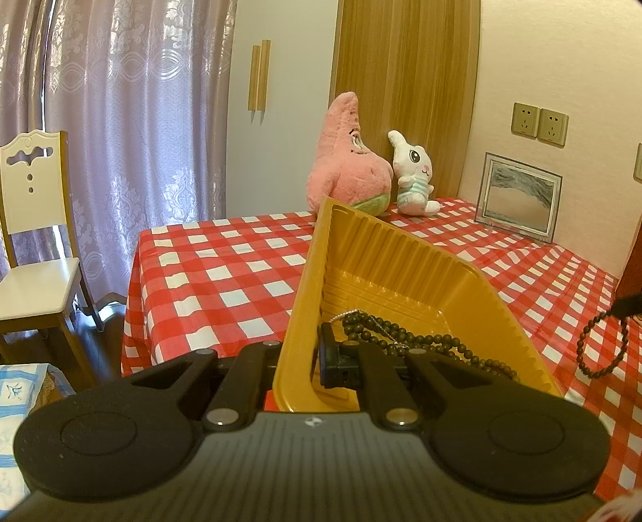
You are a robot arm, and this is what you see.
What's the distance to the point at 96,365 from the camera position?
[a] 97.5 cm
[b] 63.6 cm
[a] 97.5 cm
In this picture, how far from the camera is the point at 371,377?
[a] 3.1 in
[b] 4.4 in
[a] 3.1 in
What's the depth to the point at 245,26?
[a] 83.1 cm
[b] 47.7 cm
[a] 83.1 cm
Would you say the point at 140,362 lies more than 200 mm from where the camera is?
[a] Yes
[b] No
[a] Yes
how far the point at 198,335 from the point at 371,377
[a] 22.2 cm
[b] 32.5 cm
[a] 22.2 cm
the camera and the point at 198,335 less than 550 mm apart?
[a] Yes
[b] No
[a] Yes
